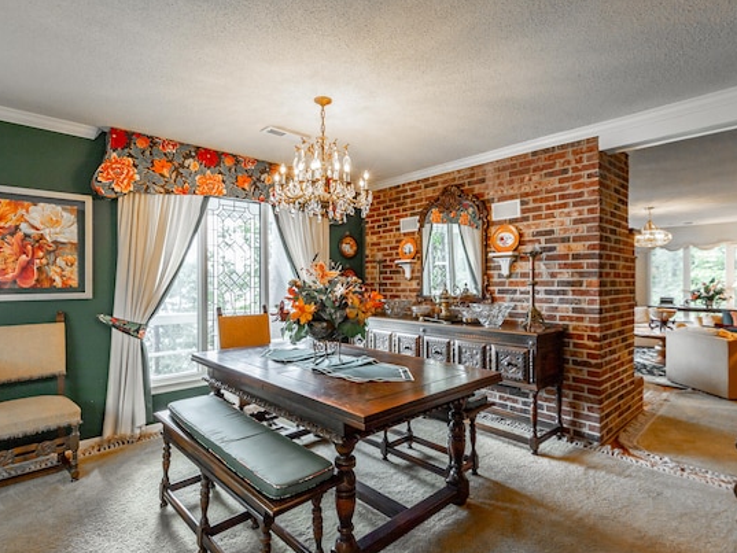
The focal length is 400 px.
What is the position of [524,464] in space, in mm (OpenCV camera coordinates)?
(1104, 1327, 2793)

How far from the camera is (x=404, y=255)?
15.0 feet

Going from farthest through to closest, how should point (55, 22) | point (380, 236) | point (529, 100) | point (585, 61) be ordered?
point (380, 236) → point (529, 100) → point (585, 61) → point (55, 22)

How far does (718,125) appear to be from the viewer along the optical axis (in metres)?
2.61

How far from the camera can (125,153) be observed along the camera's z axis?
317 centimetres

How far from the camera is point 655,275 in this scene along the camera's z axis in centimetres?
929

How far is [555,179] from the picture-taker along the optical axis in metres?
3.34

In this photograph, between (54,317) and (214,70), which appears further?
(54,317)

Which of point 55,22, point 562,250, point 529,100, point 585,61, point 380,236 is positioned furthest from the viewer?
point 380,236

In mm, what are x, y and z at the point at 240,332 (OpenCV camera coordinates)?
(-1032, 456, 3205)

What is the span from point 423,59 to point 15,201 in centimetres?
298

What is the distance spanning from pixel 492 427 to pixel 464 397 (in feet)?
5.00

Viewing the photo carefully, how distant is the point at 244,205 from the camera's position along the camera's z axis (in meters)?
4.09

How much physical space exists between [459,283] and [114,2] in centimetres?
332

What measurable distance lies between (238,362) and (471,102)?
229 cm

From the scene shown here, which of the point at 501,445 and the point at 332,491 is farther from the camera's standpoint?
the point at 501,445

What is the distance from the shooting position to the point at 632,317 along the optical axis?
3.56 m

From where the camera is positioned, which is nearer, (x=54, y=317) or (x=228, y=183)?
(x=54, y=317)

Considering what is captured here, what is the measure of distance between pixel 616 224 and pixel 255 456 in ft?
10.7

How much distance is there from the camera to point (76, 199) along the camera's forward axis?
10.1 feet

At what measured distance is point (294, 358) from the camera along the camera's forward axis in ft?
8.32

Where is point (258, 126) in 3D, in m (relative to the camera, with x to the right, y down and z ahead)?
(-0.87, -1.18, 3.12)

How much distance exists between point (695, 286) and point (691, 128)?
7735mm
